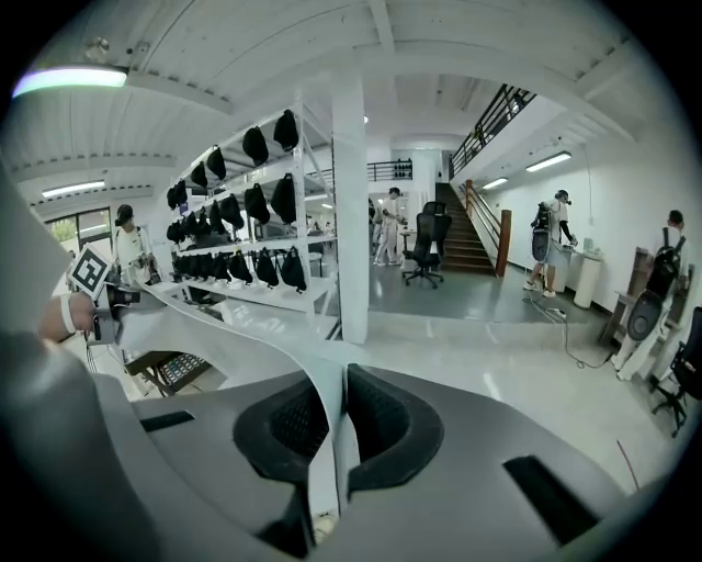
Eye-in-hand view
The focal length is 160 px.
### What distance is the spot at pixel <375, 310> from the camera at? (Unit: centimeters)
165.6 cm

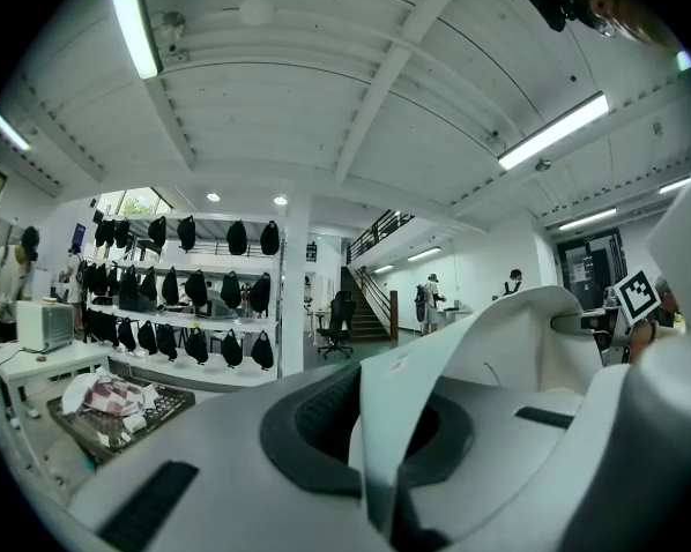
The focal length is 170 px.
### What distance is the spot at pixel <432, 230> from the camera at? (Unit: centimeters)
318.7 cm

